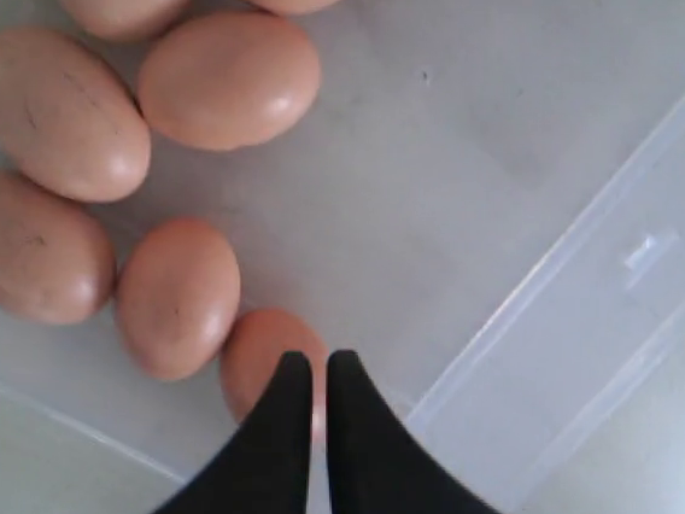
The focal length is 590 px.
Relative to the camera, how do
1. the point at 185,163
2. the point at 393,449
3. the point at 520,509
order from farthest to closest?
the point at 520,509 → the point at 185,163 → the point at 393,449

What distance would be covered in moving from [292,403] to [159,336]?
0.115m

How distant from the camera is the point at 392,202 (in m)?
0.247

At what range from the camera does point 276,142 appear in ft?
0.748

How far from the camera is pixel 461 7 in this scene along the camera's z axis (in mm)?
223

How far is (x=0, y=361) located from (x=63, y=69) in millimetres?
132

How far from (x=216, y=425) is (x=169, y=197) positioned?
4.19 inches

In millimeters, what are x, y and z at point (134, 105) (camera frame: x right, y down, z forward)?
(-64, -47, 181)

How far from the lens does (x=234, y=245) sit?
24.0cm

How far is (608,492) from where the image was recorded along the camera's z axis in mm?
333

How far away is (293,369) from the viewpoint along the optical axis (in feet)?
0.346

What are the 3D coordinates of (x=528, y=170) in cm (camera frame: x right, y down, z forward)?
(7.9, -3.7, 25.4)

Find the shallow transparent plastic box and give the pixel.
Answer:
[463, 151]

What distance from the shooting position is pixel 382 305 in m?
0.264

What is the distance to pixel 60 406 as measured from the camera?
25.2 centimetres

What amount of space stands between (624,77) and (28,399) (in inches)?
11.01

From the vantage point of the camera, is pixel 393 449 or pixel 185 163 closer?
pixel 393 449

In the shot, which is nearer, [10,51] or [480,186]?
[10,51]
